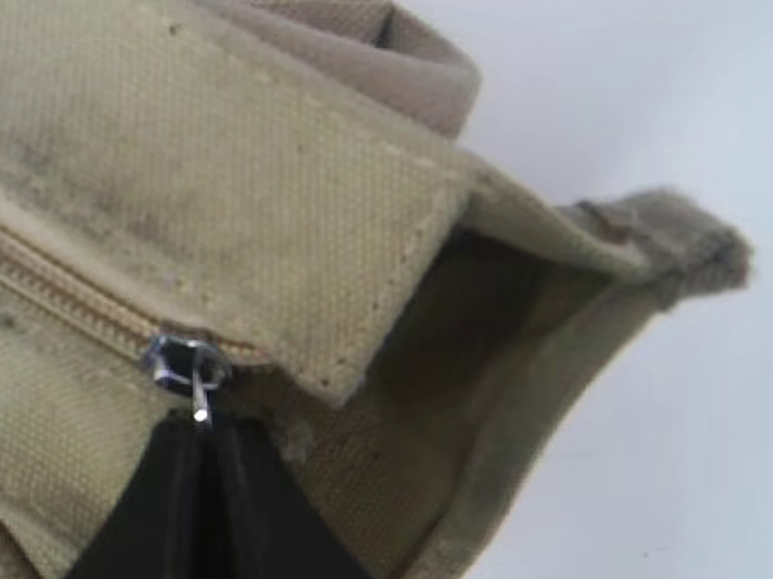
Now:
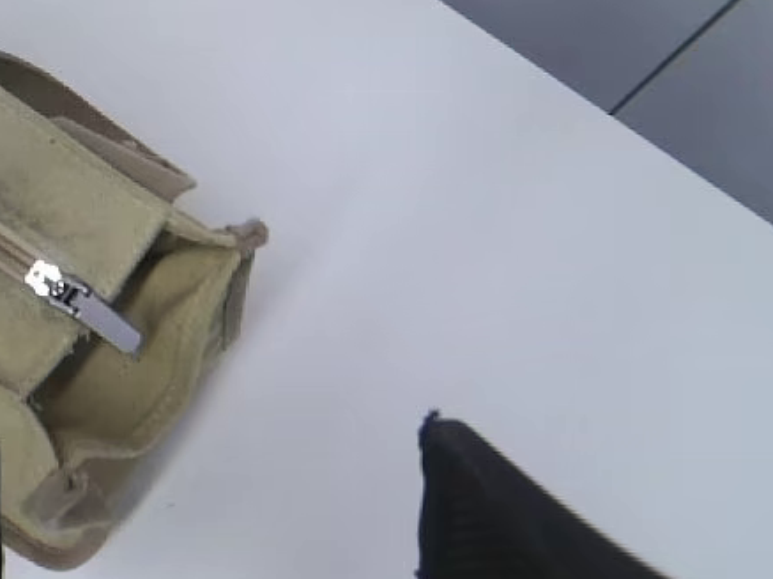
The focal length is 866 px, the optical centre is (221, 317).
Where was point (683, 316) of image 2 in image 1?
out of view
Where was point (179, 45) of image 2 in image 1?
out of view
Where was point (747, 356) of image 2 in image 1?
out of view
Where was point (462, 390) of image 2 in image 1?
out of view
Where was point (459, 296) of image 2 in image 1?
out of view
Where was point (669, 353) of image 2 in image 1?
out of view
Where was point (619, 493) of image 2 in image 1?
out of view
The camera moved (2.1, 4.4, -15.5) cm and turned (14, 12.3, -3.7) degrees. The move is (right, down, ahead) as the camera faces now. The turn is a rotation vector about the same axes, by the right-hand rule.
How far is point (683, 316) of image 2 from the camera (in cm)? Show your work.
Same point in image 1: out of view, so can't triangulate
Depth by eye ≈ 44.3 cm
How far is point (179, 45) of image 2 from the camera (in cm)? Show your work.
Same point in image 1: out of view, so can't triangulate
Depth by eye ≈ 46.7 cm
